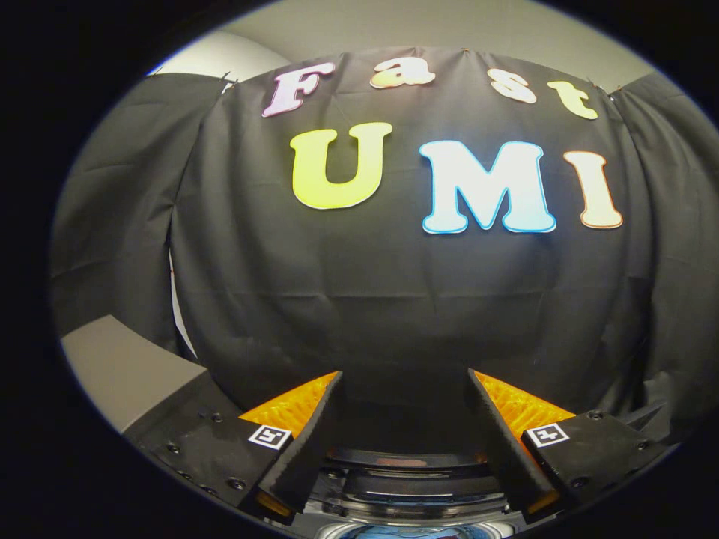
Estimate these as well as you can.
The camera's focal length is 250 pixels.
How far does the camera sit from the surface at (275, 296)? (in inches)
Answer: 29.0 inches
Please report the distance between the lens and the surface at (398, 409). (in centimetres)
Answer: 67.0 centimetres
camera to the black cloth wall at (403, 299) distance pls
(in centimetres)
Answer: 64.1 centimetres
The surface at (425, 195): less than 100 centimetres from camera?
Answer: Yes
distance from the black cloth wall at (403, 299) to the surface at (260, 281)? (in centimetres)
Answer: 44.9 centimetres
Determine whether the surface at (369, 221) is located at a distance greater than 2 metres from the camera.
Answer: No
